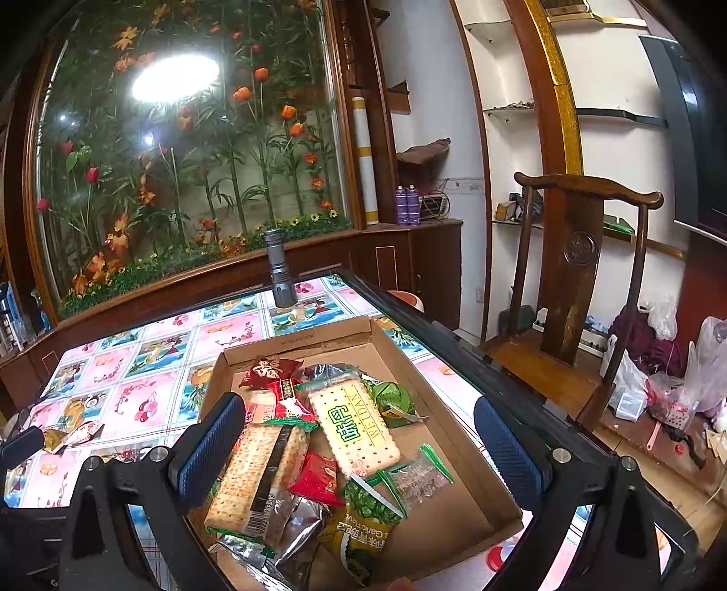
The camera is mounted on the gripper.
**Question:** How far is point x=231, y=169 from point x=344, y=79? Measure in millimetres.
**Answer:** 774 mm

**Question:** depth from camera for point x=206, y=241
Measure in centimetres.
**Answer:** 117.6 cm

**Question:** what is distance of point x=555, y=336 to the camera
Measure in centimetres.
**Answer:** 65.0 cm

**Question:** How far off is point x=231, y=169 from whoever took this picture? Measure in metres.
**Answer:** 1.129 m

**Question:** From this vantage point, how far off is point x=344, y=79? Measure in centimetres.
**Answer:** 109.9 cm

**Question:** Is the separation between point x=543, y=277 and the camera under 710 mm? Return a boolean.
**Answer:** False

